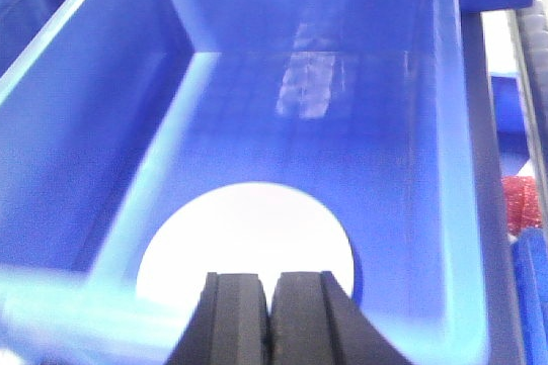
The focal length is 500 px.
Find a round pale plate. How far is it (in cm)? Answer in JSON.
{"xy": [246, 239], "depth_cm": 45.3}
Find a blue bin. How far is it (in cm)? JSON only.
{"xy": [449, 148], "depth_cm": 29.9}
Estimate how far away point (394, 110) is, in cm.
57.1
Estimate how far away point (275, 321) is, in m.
0.098
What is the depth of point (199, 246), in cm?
45.3
